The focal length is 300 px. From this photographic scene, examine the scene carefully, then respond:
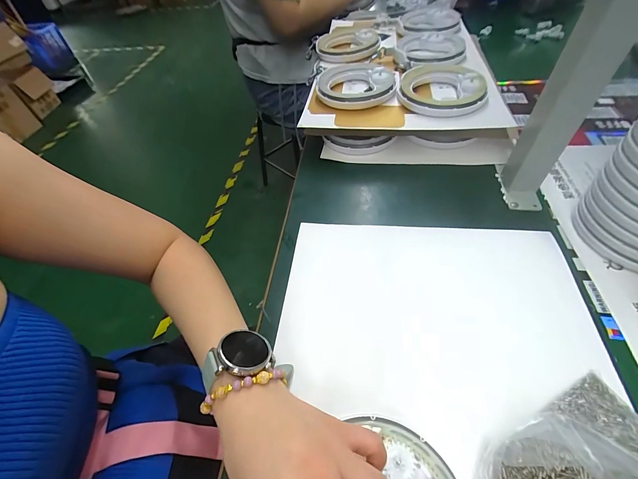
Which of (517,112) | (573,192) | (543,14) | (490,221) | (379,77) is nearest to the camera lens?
(490,221)

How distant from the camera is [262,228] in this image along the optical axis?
1.443 metres

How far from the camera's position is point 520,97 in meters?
0.563

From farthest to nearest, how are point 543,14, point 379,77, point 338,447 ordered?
point 543,14 > point 379,77 > point 338,447

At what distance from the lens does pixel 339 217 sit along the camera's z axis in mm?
398

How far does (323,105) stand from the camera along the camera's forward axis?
488 mm

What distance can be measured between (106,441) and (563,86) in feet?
1.867

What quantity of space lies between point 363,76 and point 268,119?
0.785 meters

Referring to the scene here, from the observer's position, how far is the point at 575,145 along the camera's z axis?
1.511ft

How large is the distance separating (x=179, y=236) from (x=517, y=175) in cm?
41.4

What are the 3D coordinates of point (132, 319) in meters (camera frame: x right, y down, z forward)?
(-0.729, 0.313, 1.154)

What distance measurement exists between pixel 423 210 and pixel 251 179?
1492 millimetres

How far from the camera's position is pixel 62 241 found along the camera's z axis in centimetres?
24.5

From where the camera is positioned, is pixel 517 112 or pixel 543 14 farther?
pixel 543 14

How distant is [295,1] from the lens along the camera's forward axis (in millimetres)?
783

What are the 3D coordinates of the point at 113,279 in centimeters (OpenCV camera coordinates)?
(-77.6, 15.0, 111.7)

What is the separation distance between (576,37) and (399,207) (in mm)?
234

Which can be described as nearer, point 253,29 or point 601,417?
point 601,417

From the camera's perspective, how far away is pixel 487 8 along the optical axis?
0.874 m

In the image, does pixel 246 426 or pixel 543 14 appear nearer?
pixel 246 426

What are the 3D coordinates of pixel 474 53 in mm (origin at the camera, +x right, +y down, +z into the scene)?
(279, -334, 531)

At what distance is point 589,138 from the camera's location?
1.552 feet

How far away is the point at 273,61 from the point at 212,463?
1062 millimetres
